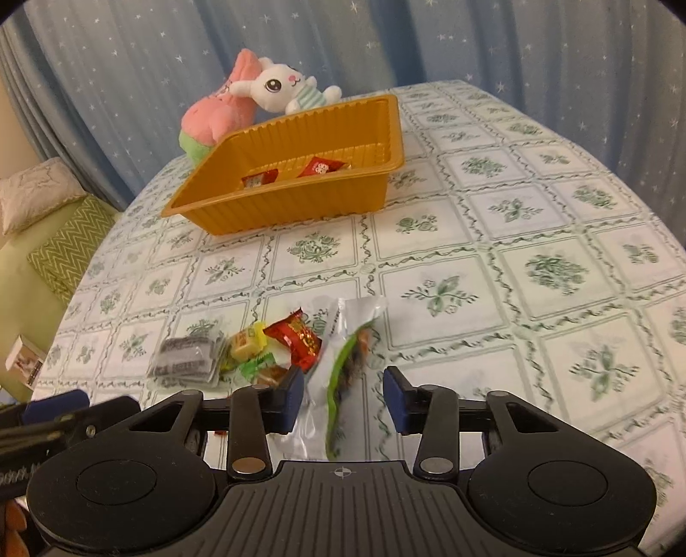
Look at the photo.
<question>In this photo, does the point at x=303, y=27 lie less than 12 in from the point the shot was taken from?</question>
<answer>No</answer>
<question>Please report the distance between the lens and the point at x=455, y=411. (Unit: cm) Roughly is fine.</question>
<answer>8 cm</answer>
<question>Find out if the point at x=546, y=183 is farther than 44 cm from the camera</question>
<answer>No</answer>
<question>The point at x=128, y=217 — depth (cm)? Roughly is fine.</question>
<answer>53 cm</answer>
